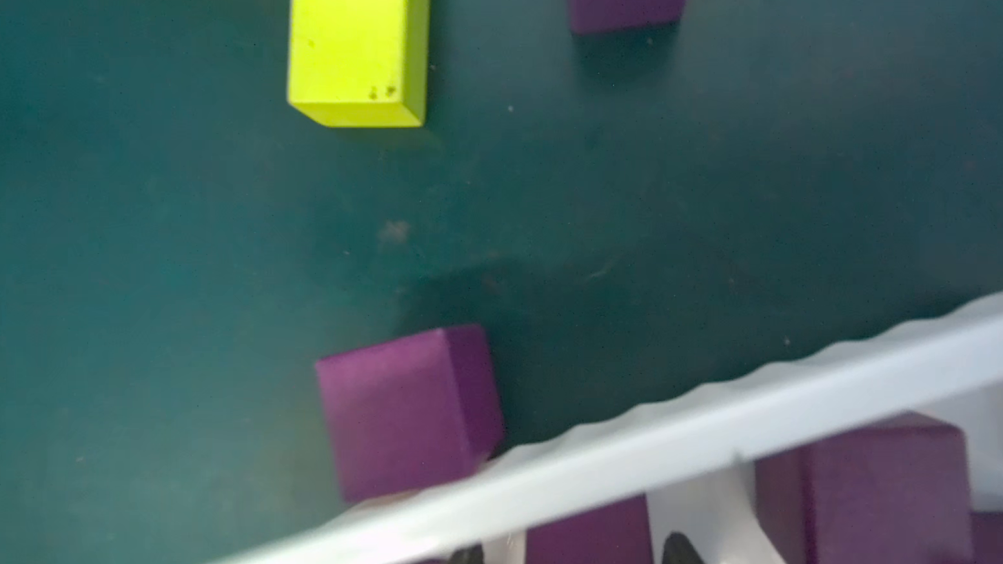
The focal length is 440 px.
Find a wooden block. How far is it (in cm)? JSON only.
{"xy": [359, 36], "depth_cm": 10.9}
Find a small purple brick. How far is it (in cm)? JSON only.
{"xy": [862, 498], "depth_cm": 8.1}
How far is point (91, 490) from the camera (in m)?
0.129
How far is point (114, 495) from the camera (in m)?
0.128
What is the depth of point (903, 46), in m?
0.111
